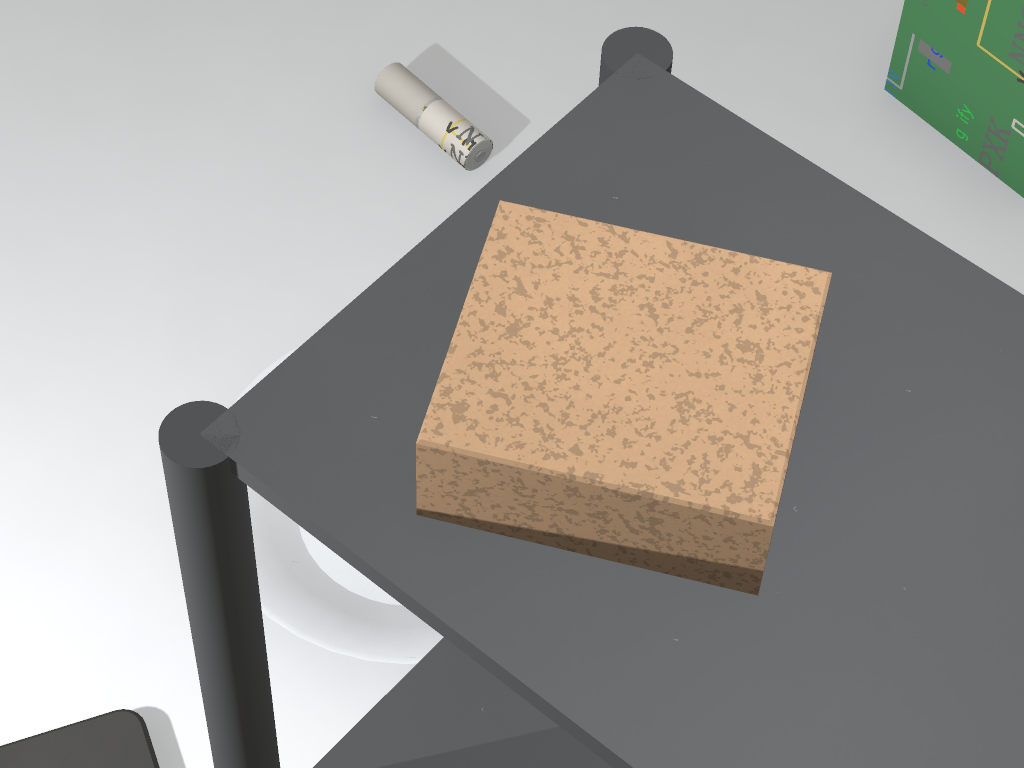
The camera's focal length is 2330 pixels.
**How far does the battery at [433, 116] lie from the point of view of this shot? Roughly is fine.**
109 cm

**Can you tell if the point at [71, 388] is closer to the camera than the box at [622, 396]?**
no

**the depth at the point at [274, 707]? Roughly is fine.**
93 cm

**how far away is the point at [517, 544] from the camera in this shot
Roughly is fine.**
50 cm

**What depth does the camera see the point at [575, 749] at? Roughly is fine.**
69 cm

**Pick the farther one: the point at [265, 605] or the point at [299, 34].**
the point at [299, 34]

